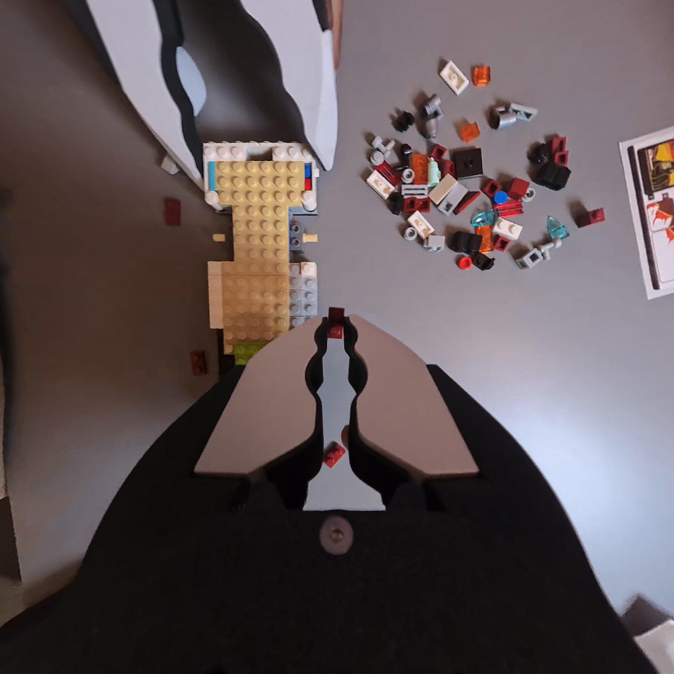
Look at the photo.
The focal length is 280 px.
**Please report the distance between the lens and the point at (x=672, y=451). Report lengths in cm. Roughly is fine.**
Looks like 19 cm.

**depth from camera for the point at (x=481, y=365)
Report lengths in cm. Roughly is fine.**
19 cm, roughly.

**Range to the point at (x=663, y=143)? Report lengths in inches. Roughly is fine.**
7 in, roughly.

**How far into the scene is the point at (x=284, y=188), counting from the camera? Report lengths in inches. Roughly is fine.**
Roughly 6 in.

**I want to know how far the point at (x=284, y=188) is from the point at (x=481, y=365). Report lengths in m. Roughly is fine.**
They're about 0.17 m apart.

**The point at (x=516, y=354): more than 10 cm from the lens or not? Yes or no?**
Yes.

